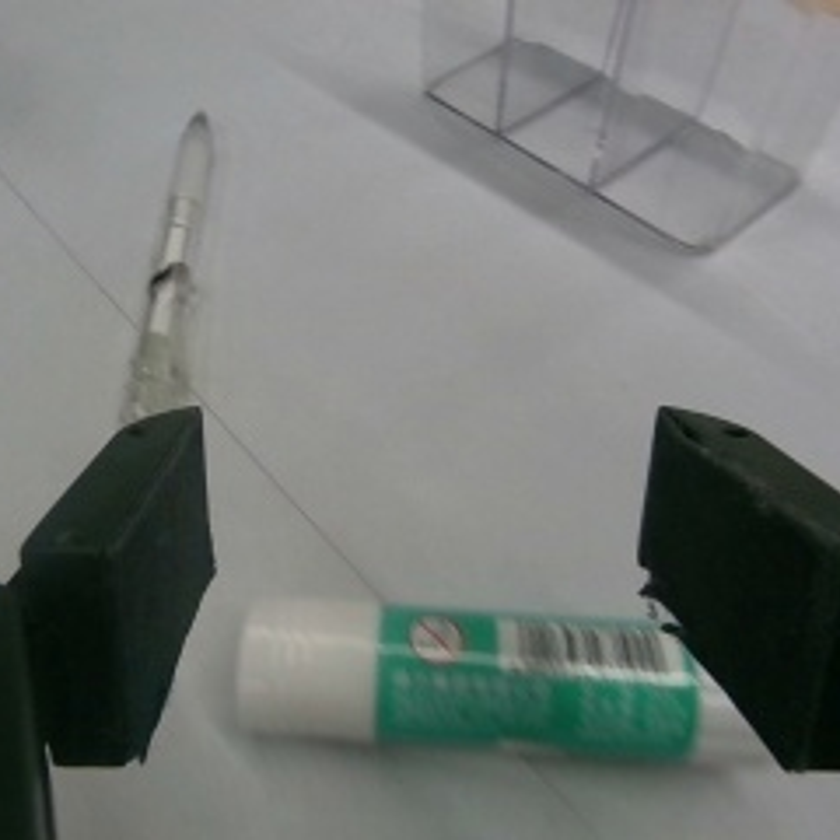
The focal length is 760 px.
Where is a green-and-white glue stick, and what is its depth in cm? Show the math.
Position in the image: (495, 680)
Endpoints: (235, 661), (706, 696)
Apparent span = sqrt((706 - 235)**2 + (696 - 661)**2) = 472 px
Actual span ~ 8.5 cm
Depth = focal length * actual span / apparent span = 760 * 8.5 / 472 = 13.7 cm
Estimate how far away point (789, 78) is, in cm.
18.2
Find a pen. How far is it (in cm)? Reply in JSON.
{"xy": [169, 292], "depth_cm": 22.3}
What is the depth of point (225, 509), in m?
0.187
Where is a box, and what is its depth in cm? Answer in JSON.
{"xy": [645, 106], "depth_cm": 21.0}
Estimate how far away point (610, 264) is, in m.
0.229
